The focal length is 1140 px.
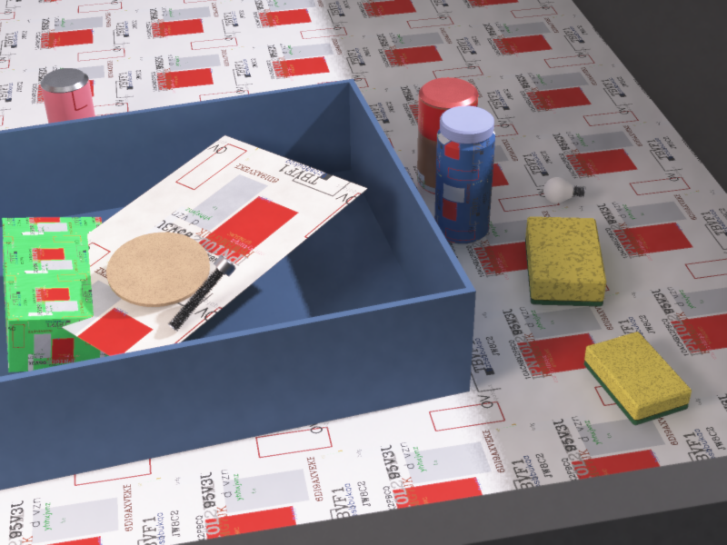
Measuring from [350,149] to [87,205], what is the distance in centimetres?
30.8

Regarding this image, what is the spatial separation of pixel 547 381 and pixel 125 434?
38.9 cm

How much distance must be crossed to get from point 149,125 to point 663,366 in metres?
0.601

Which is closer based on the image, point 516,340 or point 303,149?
point 516,340

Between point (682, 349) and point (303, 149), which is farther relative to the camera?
point (303, 149)

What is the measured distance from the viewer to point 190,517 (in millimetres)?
945

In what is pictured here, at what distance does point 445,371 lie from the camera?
1034 mm

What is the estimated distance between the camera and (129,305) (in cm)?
104.7

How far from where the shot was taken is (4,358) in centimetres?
109.9

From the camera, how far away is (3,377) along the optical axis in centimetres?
90.6

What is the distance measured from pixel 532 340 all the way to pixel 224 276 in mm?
307

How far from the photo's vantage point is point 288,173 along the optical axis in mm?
1166

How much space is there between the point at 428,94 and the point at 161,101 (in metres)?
0.417

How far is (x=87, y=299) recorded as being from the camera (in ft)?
3.489

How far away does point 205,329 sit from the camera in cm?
112.9

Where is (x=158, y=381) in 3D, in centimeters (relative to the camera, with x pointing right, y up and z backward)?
(-17.0, -9.1, -94.7)

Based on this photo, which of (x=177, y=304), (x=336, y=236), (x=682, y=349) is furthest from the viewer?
(x=336, y=236)

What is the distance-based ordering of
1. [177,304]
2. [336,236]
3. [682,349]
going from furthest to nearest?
[336,236]
[682,349]
[177,304]

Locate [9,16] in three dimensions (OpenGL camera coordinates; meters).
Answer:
(-0.529, 0.383, -1.704)

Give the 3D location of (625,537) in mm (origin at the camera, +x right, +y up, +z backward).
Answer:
(93, -94, -403)

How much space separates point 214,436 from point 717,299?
53.0cm

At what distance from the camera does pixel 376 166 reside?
122.8cm

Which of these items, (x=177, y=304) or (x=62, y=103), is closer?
(x=177, y=304)
